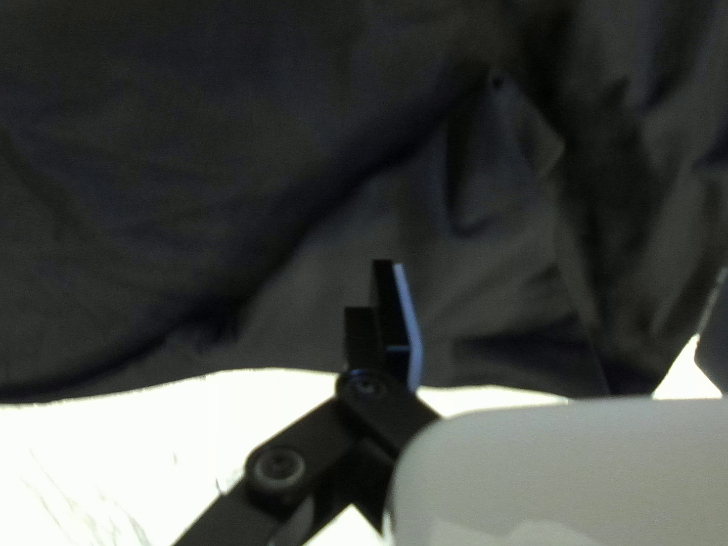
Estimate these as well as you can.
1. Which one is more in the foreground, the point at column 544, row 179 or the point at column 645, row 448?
point at column 645, row 448
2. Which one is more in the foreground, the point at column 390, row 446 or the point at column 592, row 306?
point at column 390, row 446
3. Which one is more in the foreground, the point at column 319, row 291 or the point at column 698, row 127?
point at column 698, row 127
